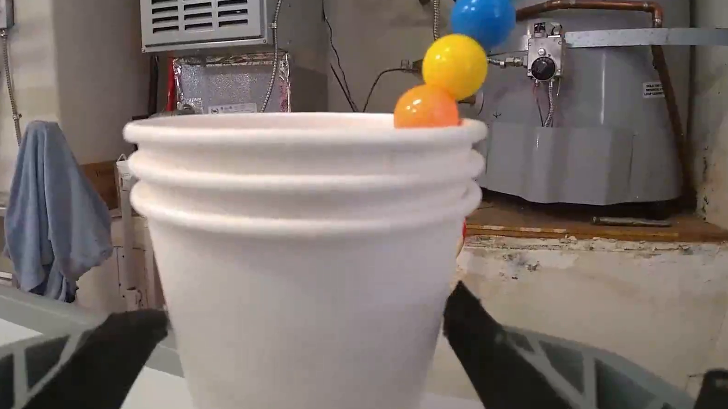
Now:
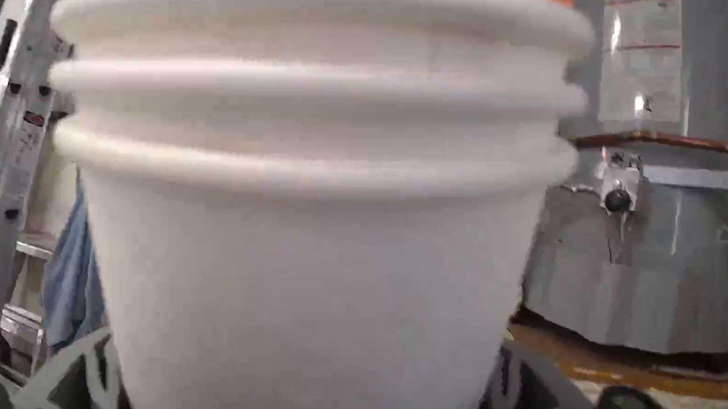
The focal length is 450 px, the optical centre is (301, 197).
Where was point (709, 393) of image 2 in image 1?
[652, 238]
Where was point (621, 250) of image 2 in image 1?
[551, 114]
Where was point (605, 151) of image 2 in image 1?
[528, 23]
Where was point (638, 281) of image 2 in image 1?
[571, 141]
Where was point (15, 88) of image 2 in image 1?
out of view
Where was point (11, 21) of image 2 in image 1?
out of view
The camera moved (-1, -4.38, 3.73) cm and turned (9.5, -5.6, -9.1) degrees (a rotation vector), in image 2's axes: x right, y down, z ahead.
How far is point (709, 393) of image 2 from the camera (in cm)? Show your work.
In image 1: (652, 238)
Lens distortion: too large to triangulate
Depth by eye ≈ 80.2 cm
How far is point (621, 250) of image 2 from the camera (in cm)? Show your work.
In image 1: (551, 114)
Lens distortion: too large to triangulate
Depth by eye ≈ 93.7 cm
